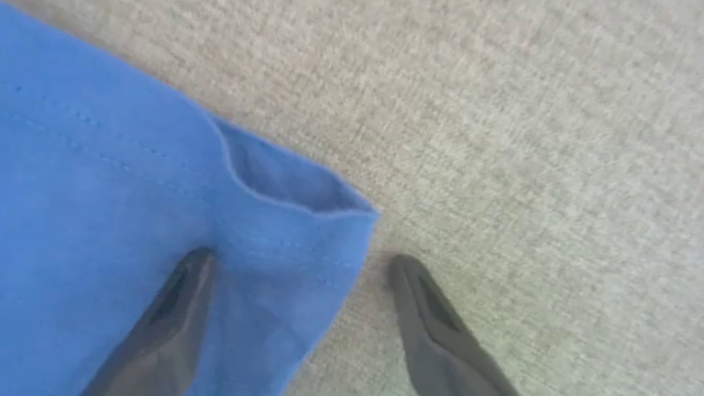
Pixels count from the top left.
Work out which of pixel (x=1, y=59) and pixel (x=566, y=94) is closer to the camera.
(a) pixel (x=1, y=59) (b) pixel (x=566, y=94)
a
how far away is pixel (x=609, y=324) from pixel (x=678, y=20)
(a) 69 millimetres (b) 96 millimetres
a
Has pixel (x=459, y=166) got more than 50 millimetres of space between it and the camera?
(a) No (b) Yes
b
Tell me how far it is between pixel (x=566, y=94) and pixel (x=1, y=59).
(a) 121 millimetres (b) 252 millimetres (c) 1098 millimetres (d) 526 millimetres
a
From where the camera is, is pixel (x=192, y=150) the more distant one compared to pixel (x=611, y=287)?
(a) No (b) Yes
a
